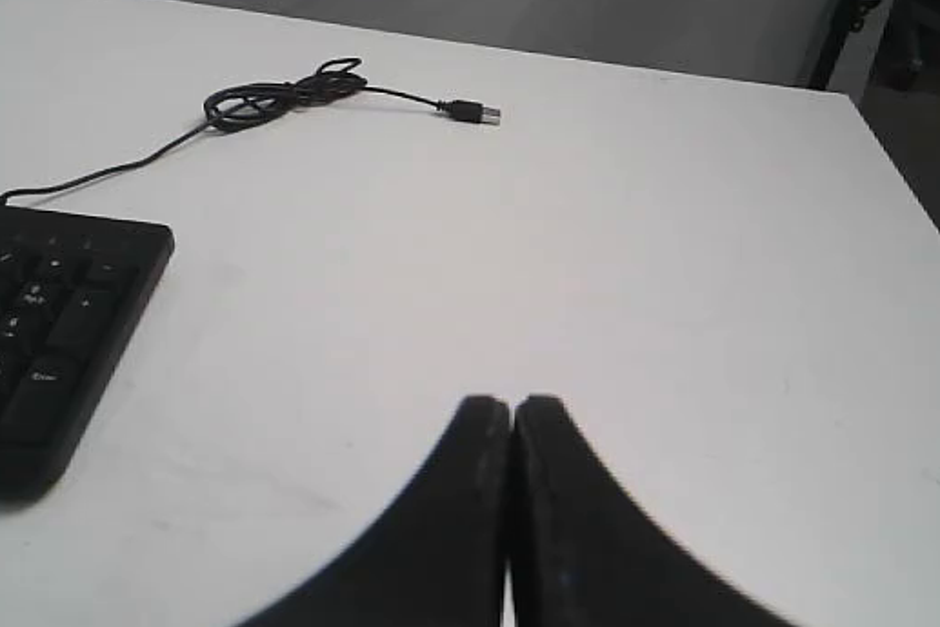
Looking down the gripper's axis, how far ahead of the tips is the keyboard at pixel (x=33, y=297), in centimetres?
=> 21.1
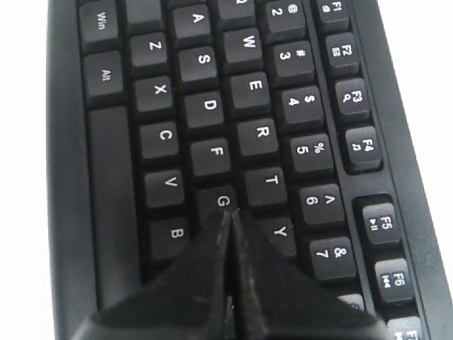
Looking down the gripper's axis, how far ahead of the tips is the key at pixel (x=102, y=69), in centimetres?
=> 4.5
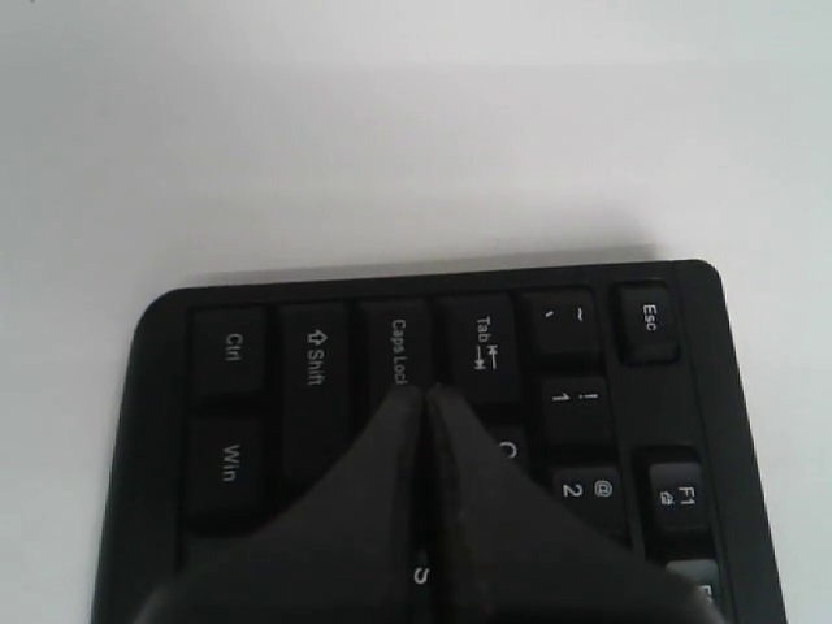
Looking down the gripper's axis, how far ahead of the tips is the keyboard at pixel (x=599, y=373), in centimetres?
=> 2.6
